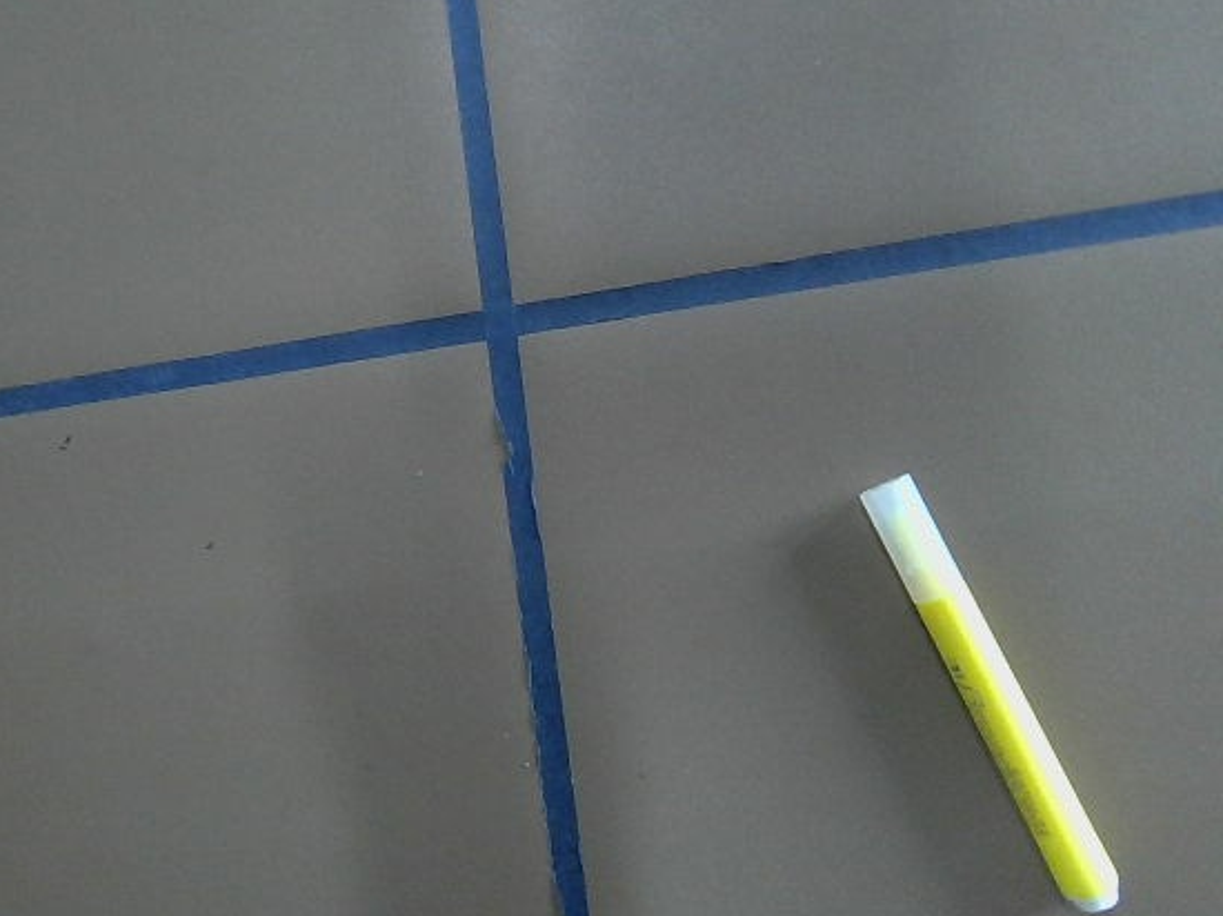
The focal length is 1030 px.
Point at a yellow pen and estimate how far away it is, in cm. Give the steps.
Position in the image: (990, 690)
Endpoints: (881, 485), (1102, 909)
Span in the image = sqrt((1102 - 881)^2 + (909 - 485)^2) = 478 px
Real span ≈ 13.3 cm
Depth = focal length * real span / span in the image = 1030 * 13.3 / 478 = 28.7 cm
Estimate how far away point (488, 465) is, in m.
0.333
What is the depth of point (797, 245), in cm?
31.7
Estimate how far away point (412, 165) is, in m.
0.341
